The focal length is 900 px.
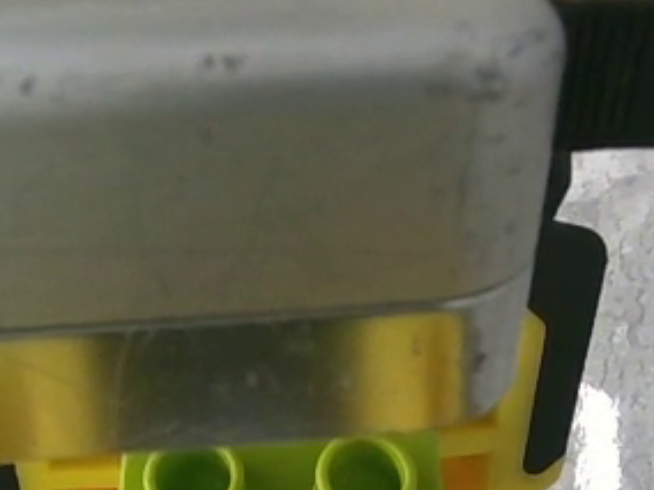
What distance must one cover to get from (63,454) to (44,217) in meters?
0.016

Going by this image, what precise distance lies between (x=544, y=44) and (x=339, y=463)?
53mm

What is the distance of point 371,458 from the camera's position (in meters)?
0.086

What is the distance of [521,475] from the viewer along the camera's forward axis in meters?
0.128

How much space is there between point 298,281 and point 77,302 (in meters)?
0.011

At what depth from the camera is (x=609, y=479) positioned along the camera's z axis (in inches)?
10.10

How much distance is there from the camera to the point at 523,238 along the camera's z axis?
0.047 metres

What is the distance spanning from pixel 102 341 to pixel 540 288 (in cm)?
8.0

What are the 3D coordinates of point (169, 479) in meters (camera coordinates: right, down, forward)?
(-0.015, 0.023, 0.084)

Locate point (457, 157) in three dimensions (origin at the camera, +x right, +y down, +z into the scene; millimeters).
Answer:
(6, -4, 42)

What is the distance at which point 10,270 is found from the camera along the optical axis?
42 mm

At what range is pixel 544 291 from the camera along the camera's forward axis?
0.115 m

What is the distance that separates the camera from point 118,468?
118mm

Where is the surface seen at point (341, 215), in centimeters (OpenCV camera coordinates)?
(0.1, -0.1, 4.3)

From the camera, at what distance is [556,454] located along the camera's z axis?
0.127m

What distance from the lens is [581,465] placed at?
0.865 ft
